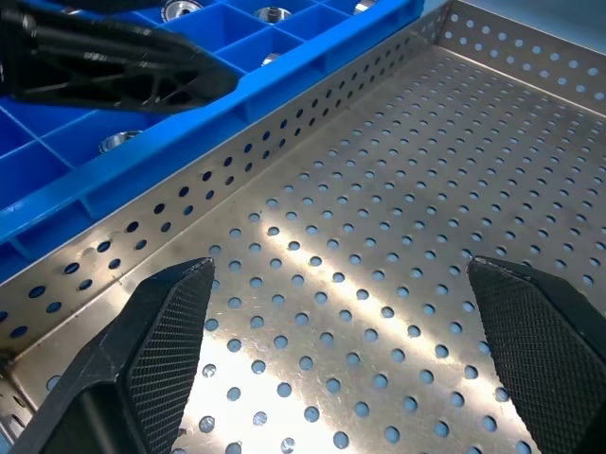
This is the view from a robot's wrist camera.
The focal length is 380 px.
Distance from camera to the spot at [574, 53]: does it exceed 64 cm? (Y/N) N
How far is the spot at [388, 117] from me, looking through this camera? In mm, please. 300 mm
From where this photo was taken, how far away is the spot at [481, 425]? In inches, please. 6.7 in
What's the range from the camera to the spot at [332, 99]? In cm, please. 27.7 cm
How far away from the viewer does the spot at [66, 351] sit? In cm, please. 17.5 cm
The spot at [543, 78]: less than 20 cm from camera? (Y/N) N
